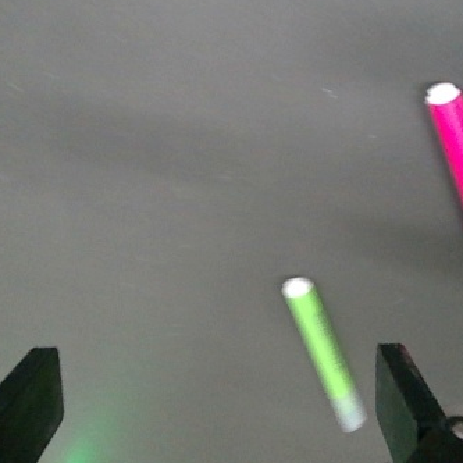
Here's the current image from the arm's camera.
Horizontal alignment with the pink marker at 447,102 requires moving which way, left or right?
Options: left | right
right
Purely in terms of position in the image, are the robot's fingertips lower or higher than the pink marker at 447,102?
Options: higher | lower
lower
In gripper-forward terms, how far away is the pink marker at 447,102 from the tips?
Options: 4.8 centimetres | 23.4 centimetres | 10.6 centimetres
10.6 centimetres
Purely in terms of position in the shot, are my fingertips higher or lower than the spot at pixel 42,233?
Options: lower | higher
lower
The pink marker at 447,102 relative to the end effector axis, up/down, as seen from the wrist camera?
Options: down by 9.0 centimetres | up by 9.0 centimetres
up by 9.0 centimetres
